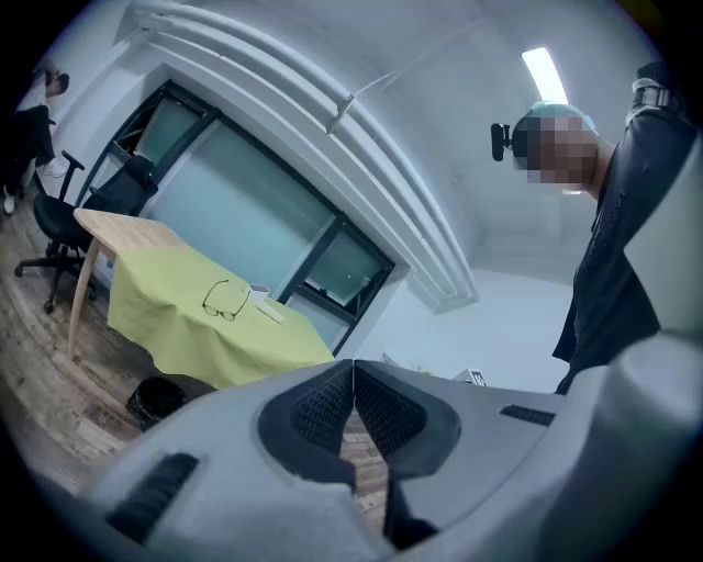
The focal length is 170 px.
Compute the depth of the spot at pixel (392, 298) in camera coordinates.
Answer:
1.78 metres
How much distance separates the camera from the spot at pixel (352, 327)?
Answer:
1.95 metres
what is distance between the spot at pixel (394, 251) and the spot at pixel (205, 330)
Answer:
1.68 metres
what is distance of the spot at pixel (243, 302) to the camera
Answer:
0.77 metres
